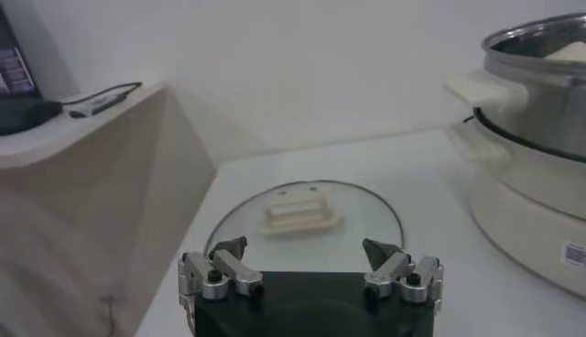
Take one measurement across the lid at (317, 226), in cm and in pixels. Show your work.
Physical span ≈ 27.8 cm
Edges: (218, 226), (401, 226)
Span in pixels = 401 - 218 = 183 px
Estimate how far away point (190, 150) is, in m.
0.70
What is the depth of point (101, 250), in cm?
85.9
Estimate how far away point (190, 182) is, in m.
0.74
